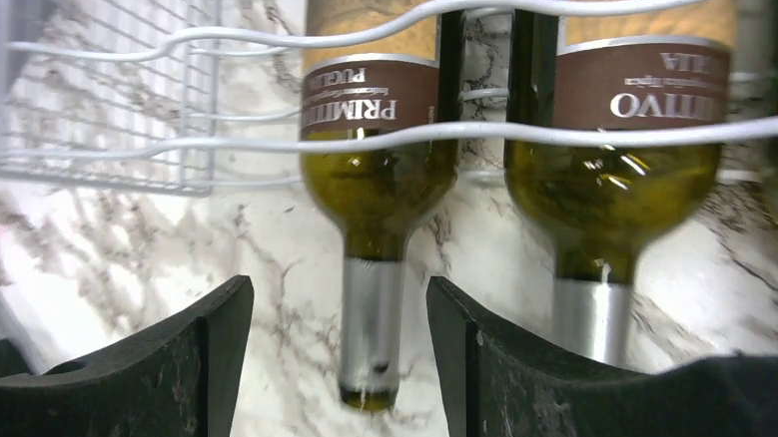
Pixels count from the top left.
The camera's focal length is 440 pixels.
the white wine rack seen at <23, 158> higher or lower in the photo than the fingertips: higher
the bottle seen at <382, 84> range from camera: 17 centimetres
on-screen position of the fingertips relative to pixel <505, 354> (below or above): above
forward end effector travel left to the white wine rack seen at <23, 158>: 20 centimetres
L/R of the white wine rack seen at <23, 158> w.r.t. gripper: left
